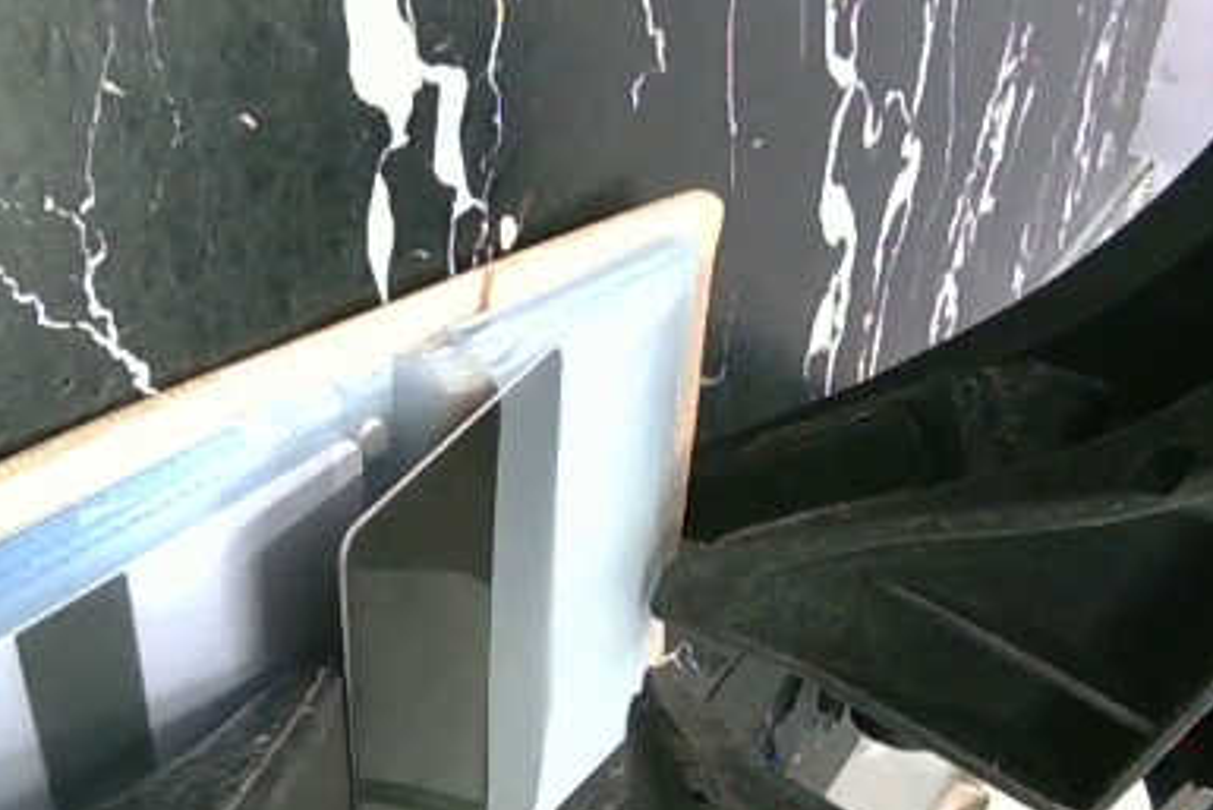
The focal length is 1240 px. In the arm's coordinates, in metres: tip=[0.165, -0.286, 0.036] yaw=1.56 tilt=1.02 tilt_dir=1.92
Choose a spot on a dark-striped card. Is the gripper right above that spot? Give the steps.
Dark-striped card: pixel (452, 622)
Where the gripper would land: (422, 664)
Error right in the image ≈ 0.007 m
Error up in the image ≈ 0.002 m
Image right, in the arm's axes = (cos(yaw), sin(yaw)) = (cos(1.56), sin(1.56)) = (0.011, 1.000)
Image up, in the arm's axes = (-sin(yaw), cos(yaw)) = (-1.000, 0.011)
Move = error right × image right + error up × image up = 0.007 × (0.011, 1.000) + 0.002 × (-1.000, 0.011) = (-0.002, 0.007) m
New position = tip + move = (0.165, -0.286) + (-0.002, 0.007) = (0.163, -0.279) m
Length of the move = √((-0.002)² + 0.007²) = 0.007 m
Lined up (within 0.02 m)? 0.007 < 0.02, so yes
